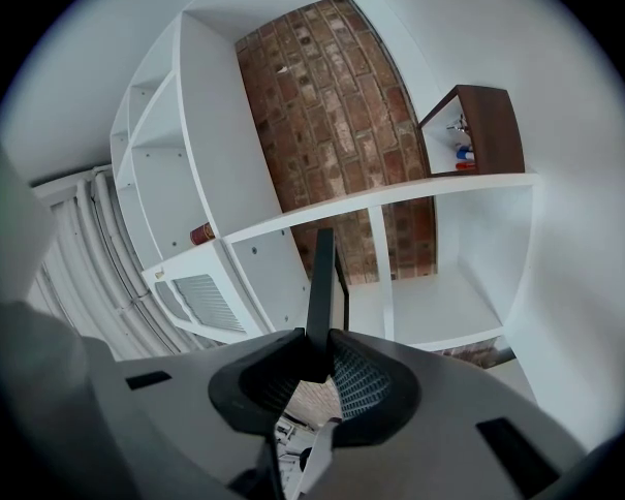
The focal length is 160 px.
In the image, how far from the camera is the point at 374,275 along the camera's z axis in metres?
0.530

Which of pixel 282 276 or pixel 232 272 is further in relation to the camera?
pixel 282 276

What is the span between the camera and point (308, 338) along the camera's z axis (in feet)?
0.336

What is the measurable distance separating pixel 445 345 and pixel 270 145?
699mm

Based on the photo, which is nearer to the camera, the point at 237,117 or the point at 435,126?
the point at 435,126

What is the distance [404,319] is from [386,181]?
366 mm

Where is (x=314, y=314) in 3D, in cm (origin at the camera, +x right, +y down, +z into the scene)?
(0.1, 4.7, 10.8)

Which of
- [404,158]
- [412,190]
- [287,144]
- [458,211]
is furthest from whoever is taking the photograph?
[287,144]

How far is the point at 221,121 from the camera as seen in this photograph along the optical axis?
0.268 m

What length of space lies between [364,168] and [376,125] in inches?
5.17

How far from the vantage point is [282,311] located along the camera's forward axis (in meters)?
0.357

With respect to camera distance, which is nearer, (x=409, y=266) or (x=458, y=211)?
(x=458, y=211)

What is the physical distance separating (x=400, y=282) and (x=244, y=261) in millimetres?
409

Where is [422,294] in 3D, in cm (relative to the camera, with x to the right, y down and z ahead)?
(27.4, 11.2, 33.4)

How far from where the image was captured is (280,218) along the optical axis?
0.208 metres

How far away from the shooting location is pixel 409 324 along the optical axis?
0.271 m

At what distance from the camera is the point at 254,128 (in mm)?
384

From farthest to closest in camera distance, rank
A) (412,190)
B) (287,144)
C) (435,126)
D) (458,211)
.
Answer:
1. (287,144)
2. (458,211)
3. (435,126)
4. (412,190)

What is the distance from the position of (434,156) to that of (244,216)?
1.487 ft

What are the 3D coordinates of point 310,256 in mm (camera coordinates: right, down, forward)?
(-8, 25, 573)

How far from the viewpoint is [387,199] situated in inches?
6.27

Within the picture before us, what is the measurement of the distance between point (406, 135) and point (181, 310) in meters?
0.926

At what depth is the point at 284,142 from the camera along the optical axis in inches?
17.28
